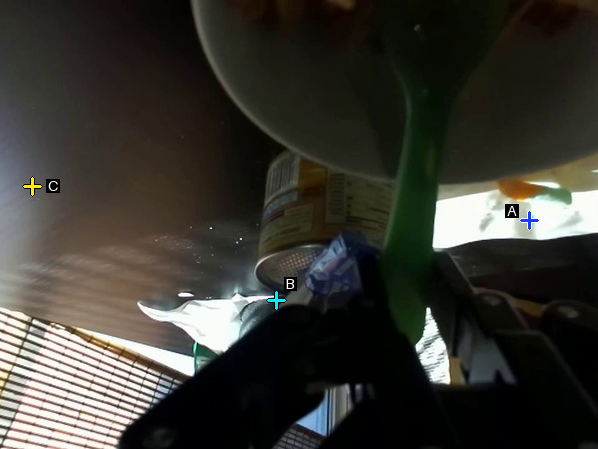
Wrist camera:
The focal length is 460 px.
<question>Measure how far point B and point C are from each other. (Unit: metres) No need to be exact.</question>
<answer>Roughly 0.24 m.</answer>
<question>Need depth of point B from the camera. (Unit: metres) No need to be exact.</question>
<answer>0.46 m from the camera.</answer>
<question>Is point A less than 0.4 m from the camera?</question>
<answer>Yes.</answer>
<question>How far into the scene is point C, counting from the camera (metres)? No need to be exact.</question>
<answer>Point C sits about 0.30 m away.</answer>
